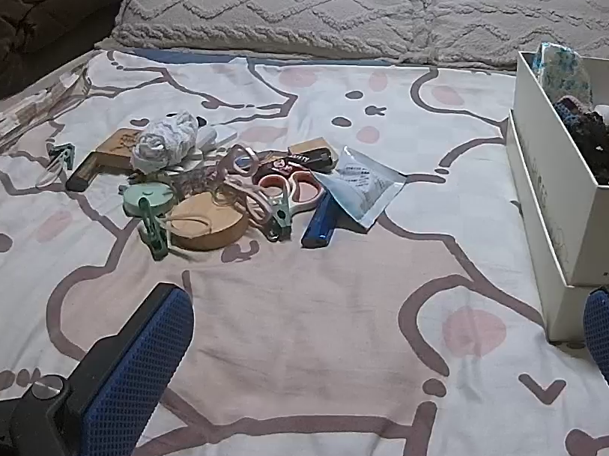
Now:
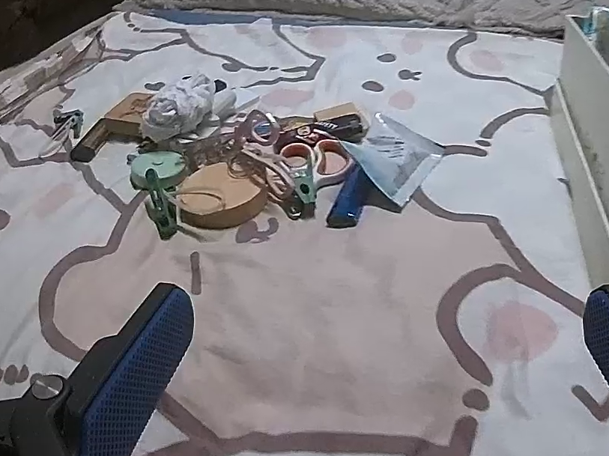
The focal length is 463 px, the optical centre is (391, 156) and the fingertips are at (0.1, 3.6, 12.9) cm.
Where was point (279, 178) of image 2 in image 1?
[258, 205]
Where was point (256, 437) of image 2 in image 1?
[246, 423]
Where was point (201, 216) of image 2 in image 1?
[190, 239]
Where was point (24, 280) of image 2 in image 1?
[31, 297]
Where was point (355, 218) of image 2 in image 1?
[327, 240]
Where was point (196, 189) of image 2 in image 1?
[185, 216]
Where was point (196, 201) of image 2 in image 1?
[185, 226]
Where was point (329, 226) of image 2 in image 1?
[304, 247]
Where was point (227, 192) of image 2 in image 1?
[212, 218]
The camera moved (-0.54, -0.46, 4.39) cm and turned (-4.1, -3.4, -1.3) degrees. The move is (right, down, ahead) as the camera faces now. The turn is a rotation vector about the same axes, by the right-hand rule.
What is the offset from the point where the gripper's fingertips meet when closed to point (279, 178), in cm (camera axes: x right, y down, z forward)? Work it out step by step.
In image 1: (258, 205)
Lens distortion: small
Without the rotation = (258, 205) rotated by (4.1, 3.4, 1.3) degrees = (287, 169)
Shift in y = 169 - 178 = -9 px, too small to triangulate
Depth by eye ≈ 34.9 cm
Right of the camera ≈ -8.6 cm
Down from the camera ≈ 1.7 cm
Offset = (right, down, depth) - fingertips = (-8.6, 1.7, 34.9) - (0.1, 3.6, 12.9) = (-8.7, -1.9, 22.0) cm
Between the fingers? no
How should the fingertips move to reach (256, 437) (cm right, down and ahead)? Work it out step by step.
In image 1: (246, 423)
Lens distortion: large, but it mostly cancels out here
Without the rotation = (246, 423) rotated by (4.1, 3.4, 1.3) degrees = (275, 374)
Shift in y = 374 - 437 = -63 px
Pixels from centre = 374 - 156 = 218 px
Depth = (focal length × move down - pixels from centre × move ahead) / shift = (463 × (-0.46) - 218 × 4.39) / (-63) = (-212.98 - 957.02) / (-63) = -1170 / (-63) = 18.6 cm
Right of the camera ≈ -6.5 cm
Down from the camera ≈ 13.5 cm
Offset = (right, down, depth) - fingertips = (-6.5, 13.5, 18.6) - (0.1, 3.6, 12.9) = (-6.6, 9.9, 5.7) cm
Between the fingers? no
